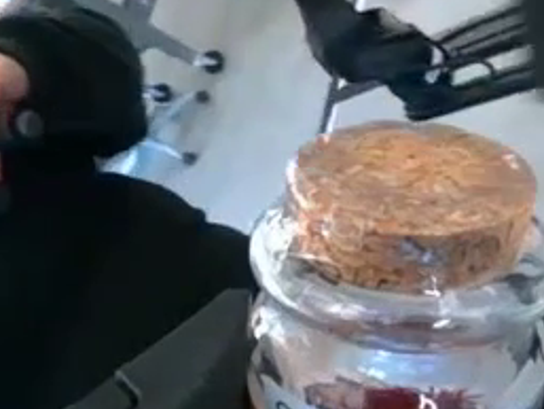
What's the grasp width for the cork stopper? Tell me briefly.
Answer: Around 0.027 m, I'd say.
